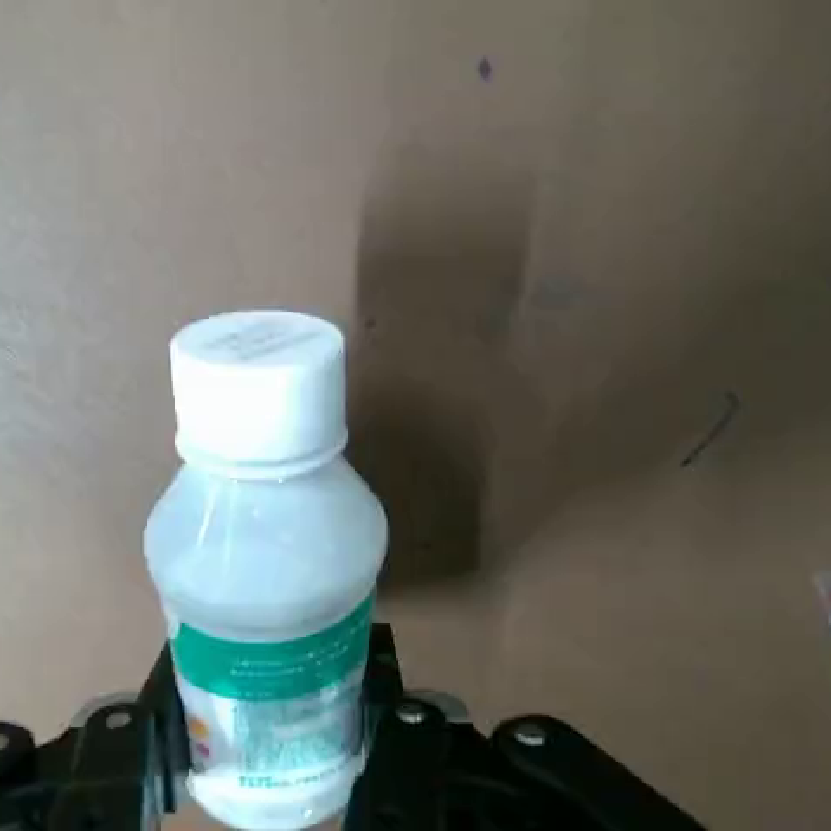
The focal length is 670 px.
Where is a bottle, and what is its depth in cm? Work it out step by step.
Pixel: (264, 535)
Edge pixels: (145, 557), (374, 582)
Size in pixels = sqrt((374 - 145)^2 + (582 - 557)^2) = 230 px
Physical size ≈ 3.9 cm
Distance from the camera = focal length * physical size / size in pixels = 670 * 3.9 / 230 = 11.4 cm
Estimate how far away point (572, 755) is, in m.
0.096
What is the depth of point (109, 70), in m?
0.135
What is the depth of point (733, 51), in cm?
12.5
